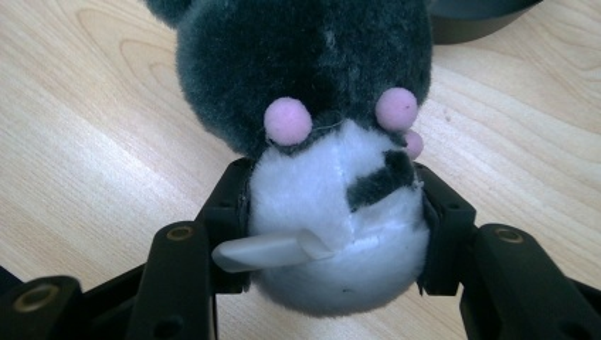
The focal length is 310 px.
Give me the depth of pixel (329, 95). Reply in plain English.
Answer: Pixel (329, 95) has a depth from the camera of 3.0 inches.
Give the depth of the white label @ (265, 251) relative to the camera. Reply in plain English.
Answer: Measured from the camera, the white label @ (265, 251) is 2.8 inches away.
Estimate depth: the small plush toy @ (319, 142). Reply in plain English.
Answer: The small plush toy @ (319, 142) has a depth from the camera of 3.0 inches.
depth from camera for the pale wood tabletop @ (91, 128)
Reply in plain English.
Answer: The camera is separated from the pale wood tabletop @ (91, 128) by 6.8 inches.
If you measured straight from pixel (322, 298) to the pale wood tabletop @ (91, 128) with a ruler, what would you get? Reply in plain English.
Answer: The pale wood tabletop @ (91, 128) lies at a distance from pixel (322, 298) of about 6.5 inches.
Report the depth value at pixel (322, 298). Reply in plain English.
Answer: The range from the camera to pixel (322, 298) is 3.1 inches.
Is the distance from the camera to pixel (27, 27) greater than the distance to pixel (258, 112)?
Answer: Yep
